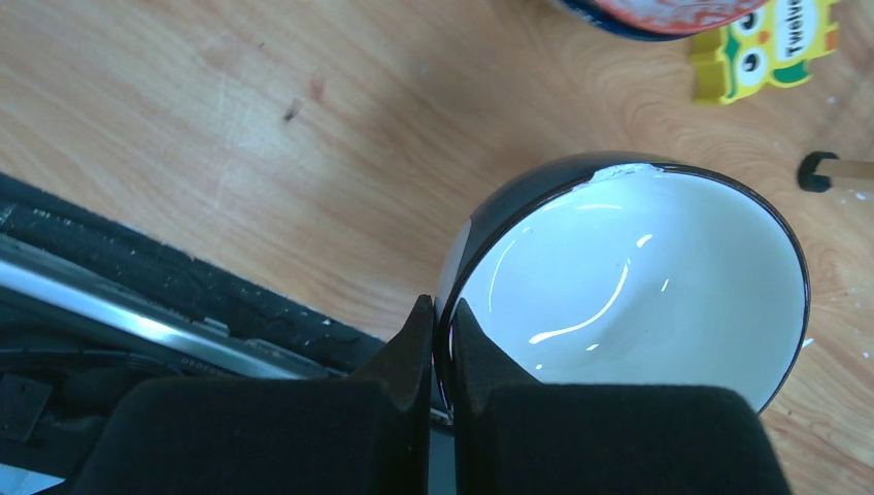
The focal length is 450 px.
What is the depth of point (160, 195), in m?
0.181
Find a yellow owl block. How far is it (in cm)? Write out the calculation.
Pixel: (753, 54)
Edges: (695, 66), (837, 28)
Apparent span = √((837 − 695)² + (66 − 28)²) = 147 px
True span ≈ 6.9 cm
Depth = focal length × true span / apparent span = 450 × 6.9 / 147 = 21.1 cm
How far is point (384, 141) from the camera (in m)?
0.196
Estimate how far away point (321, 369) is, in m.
0.228
